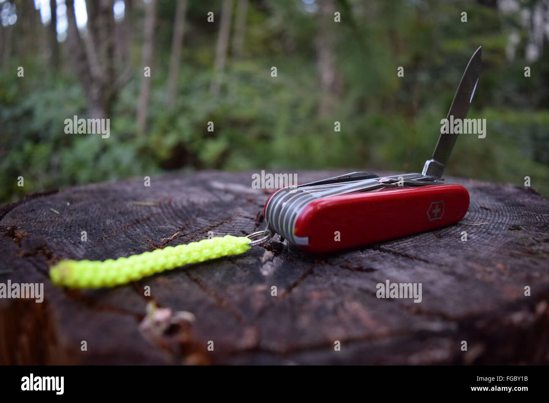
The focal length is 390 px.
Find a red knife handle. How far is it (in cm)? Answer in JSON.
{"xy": [378, 215], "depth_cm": 17.3}
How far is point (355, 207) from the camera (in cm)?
16.6
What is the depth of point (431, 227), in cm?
19.6
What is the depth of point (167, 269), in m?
0.148
